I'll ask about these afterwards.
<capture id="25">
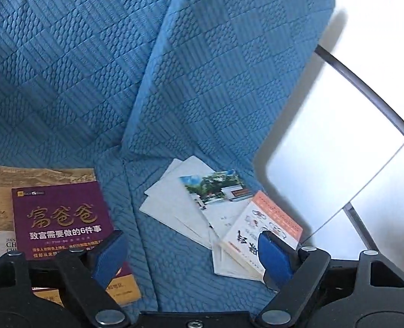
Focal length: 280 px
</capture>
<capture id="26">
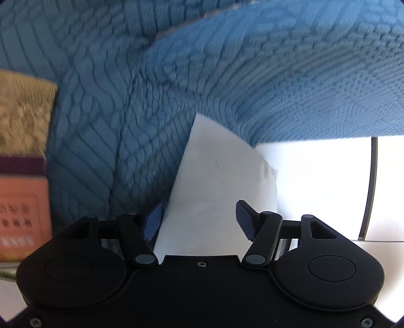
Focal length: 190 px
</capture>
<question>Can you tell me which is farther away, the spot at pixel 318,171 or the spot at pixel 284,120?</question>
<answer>The spot at pixel 318,171</answer>
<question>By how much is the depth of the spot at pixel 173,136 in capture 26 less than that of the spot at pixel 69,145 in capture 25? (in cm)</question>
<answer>30.9 cm</answer>
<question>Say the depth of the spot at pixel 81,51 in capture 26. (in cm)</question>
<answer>Around 10.3 cm</answer>
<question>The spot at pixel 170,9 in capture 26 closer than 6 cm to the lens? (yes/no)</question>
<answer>No</answer>
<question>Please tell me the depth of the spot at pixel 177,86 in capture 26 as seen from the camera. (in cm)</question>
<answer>Around 19.9 cm</answer>
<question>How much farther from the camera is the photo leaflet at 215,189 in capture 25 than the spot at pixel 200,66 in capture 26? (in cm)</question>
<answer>44.2 cm</answer>
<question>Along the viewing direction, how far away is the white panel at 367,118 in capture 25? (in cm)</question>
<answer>Around 56.2 cm</answer>
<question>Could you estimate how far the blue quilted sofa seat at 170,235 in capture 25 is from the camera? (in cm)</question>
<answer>Around 48.3 cm</answer>
